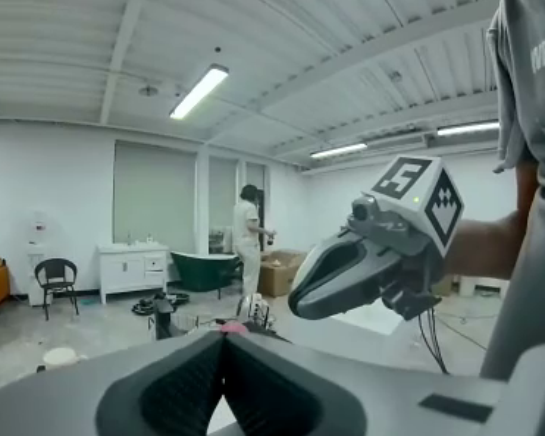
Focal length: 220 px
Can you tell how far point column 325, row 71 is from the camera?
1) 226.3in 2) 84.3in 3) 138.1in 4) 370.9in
2
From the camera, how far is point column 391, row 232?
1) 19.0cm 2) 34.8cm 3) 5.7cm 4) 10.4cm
1
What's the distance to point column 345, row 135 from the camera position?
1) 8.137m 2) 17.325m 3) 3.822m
3
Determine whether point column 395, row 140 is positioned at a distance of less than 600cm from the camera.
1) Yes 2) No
1
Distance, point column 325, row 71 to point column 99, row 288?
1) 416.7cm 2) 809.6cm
1
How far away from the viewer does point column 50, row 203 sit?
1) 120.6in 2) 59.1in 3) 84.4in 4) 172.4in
3
